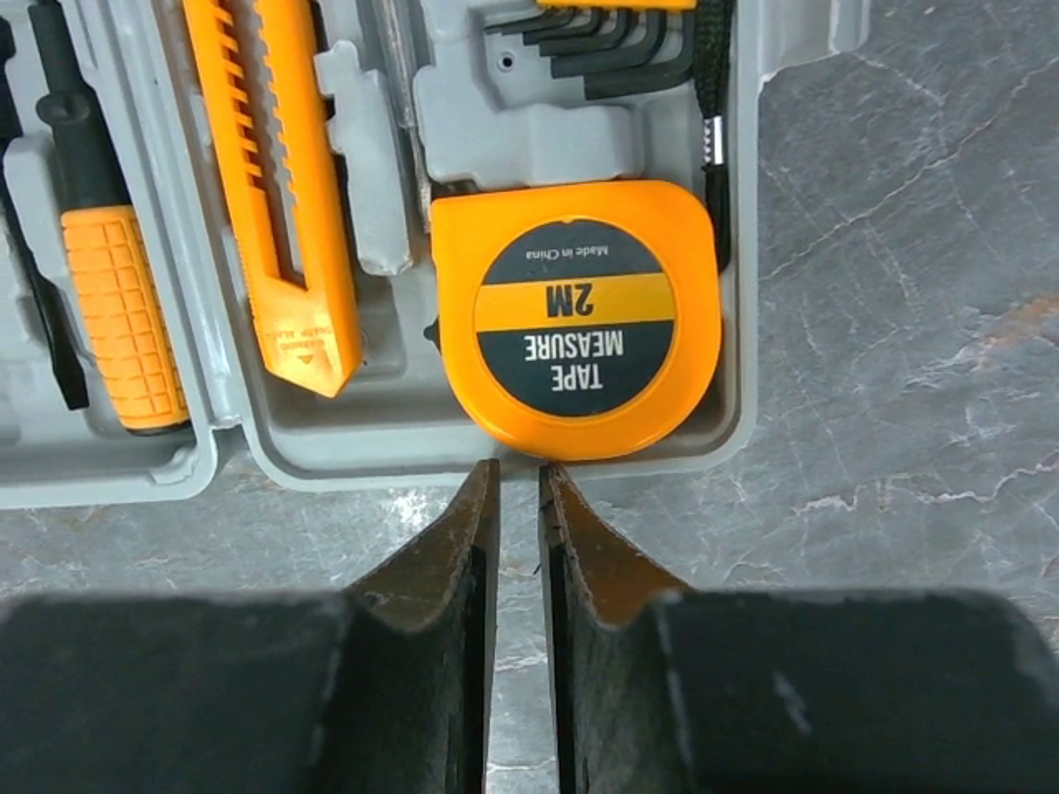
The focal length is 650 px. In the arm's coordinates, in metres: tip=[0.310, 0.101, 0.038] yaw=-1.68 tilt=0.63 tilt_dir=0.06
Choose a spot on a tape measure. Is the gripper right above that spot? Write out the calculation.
Tape measure: at (579, 296)
Going straight down, the gripper lands at: (521, 465)
Error right in the image ≈ 0.014 m
Error up in the image ≈ 0.042 m
Image right, in the arm's axes = (cos(yaw), sin(yaw)) = (cos(-1.68), sin(-1.68)) = (-0.109, -0.994)
Image up, in the arm's axes = (-sin(yaw), cos(yaw)) = (0.994, -0.109)
Move = error right × image right + error up × image up = 0.014 × (-0.109, -0.994) + 0.042 × (0.994, -0.109) = (0.040, -0.018) m
Target = tip + move = (0.310, 0.101) + (0.040, -0.018) = (0.350, 0.083) m
Length of the move = √(0.040² + (-0.018)²) = 0.044 m
Lined up (within 0.02 m)? 0.044 ≥ 0.02, so no
